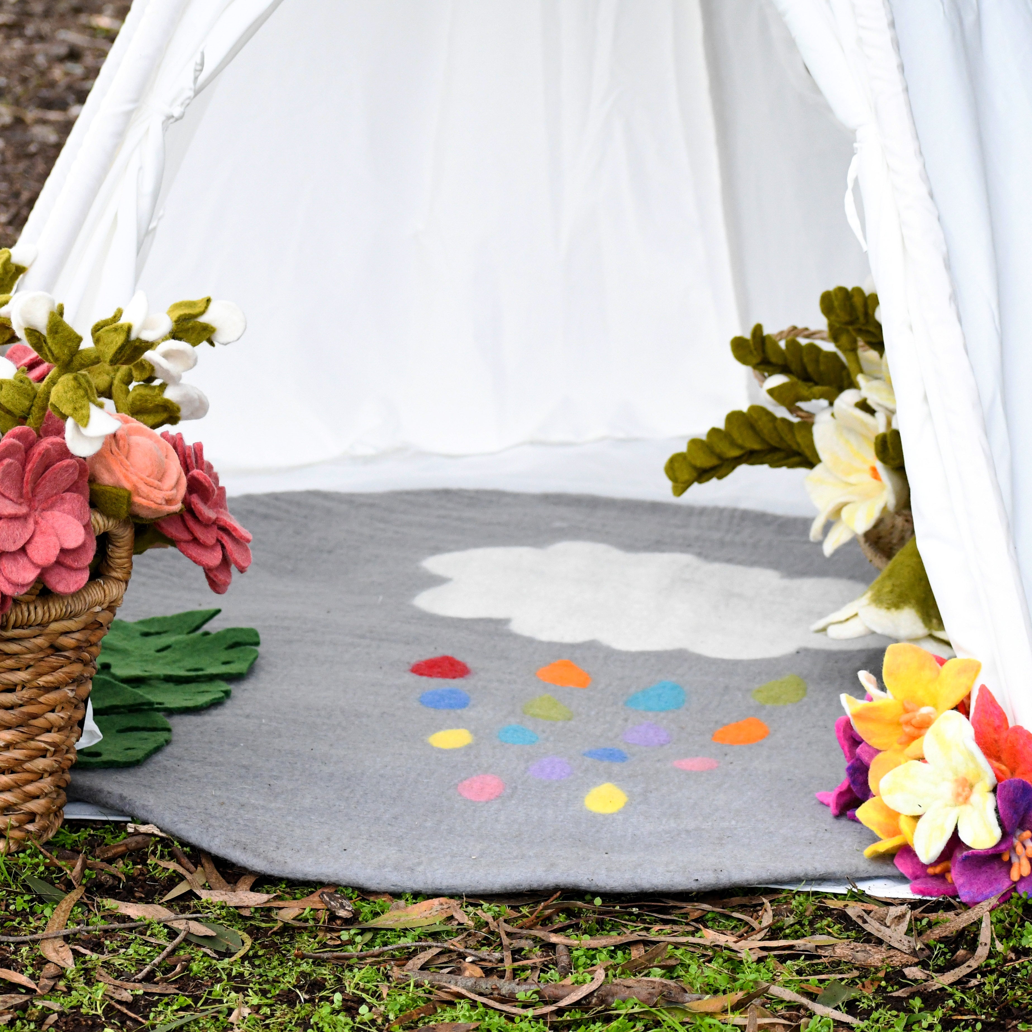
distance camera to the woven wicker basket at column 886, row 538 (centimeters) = 213.9
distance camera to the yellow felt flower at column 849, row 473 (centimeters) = 210.3
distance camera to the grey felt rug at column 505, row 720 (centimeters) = 199.8
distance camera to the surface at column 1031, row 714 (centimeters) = 164.0
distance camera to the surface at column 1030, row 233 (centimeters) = 173.2
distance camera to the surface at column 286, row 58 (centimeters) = 251.7
